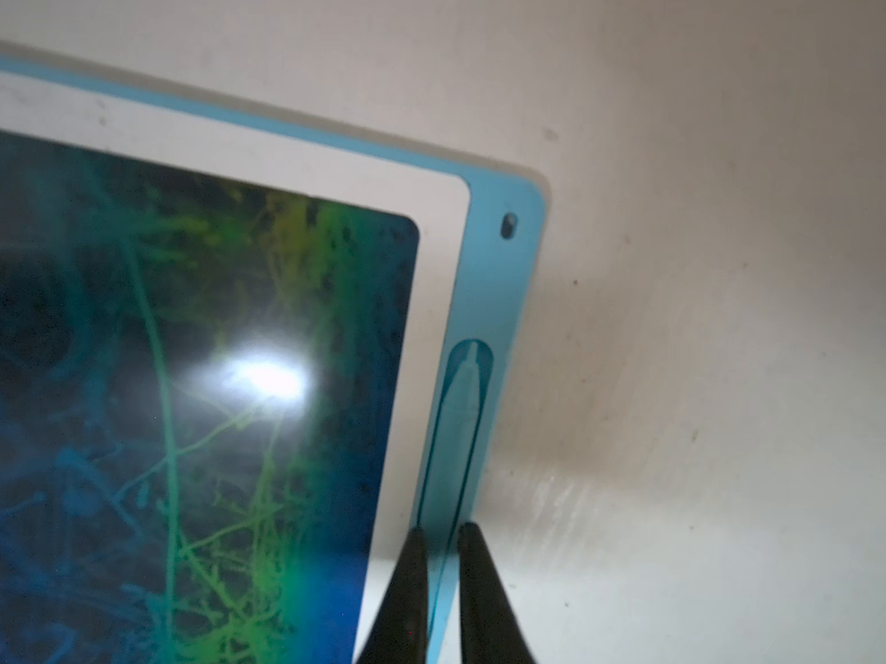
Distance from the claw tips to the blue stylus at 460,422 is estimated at 3 centimeters.
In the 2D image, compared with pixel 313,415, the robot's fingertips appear lower.
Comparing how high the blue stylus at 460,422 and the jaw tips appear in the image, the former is higher.
